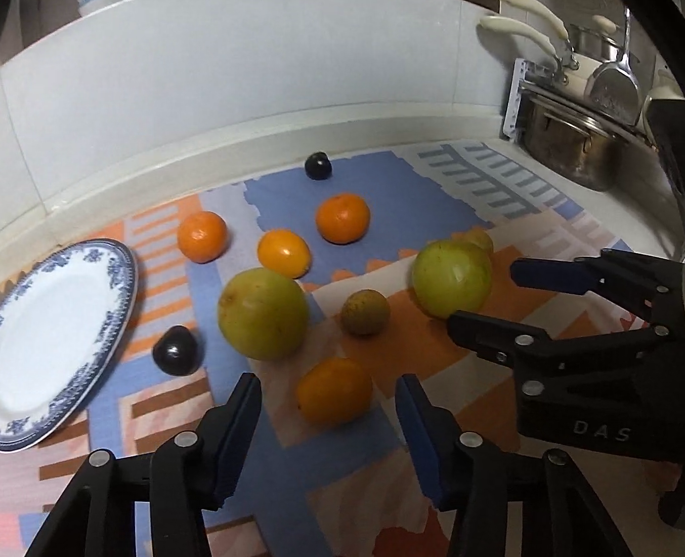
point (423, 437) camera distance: 7.8 cm
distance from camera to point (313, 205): 28.1 cm
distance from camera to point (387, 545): 9.5 cm
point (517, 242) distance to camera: 25.0 cm
